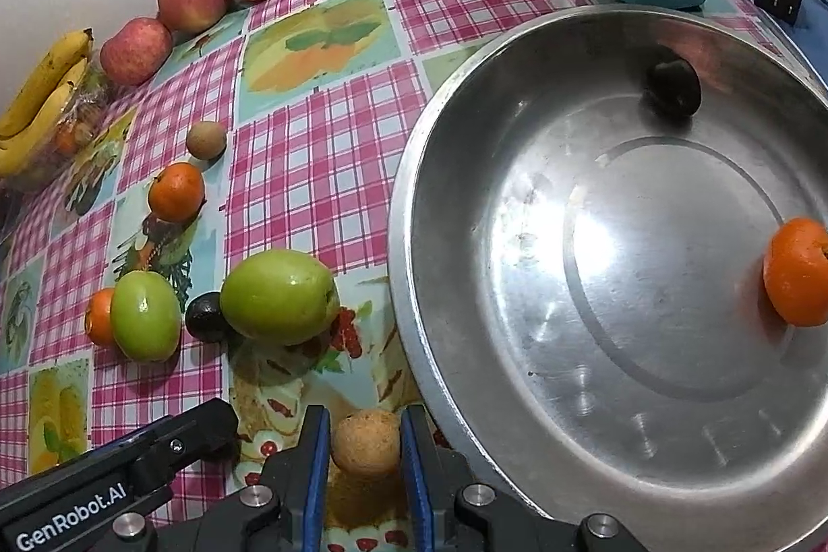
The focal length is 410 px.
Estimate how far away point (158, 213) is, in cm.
21.8
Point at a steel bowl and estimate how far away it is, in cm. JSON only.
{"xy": [596, 339], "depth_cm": 13.1}
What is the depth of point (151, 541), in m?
0.062
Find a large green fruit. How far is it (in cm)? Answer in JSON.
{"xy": [278, 296], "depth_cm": 15.0}
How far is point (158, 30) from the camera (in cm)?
30.9
